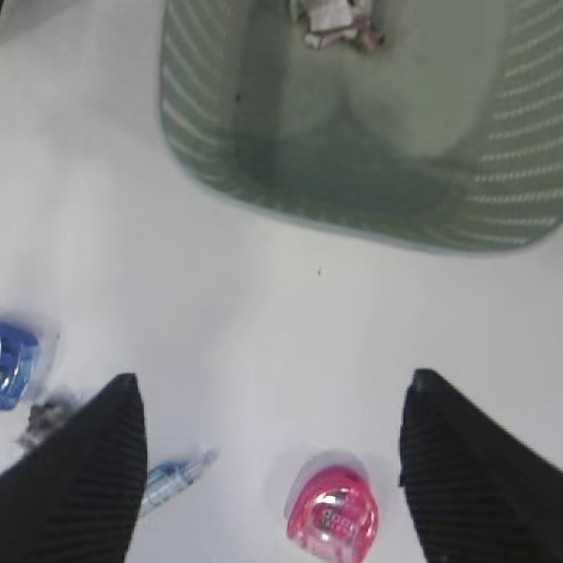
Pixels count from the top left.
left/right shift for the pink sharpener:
1.2 inches right
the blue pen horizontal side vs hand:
left
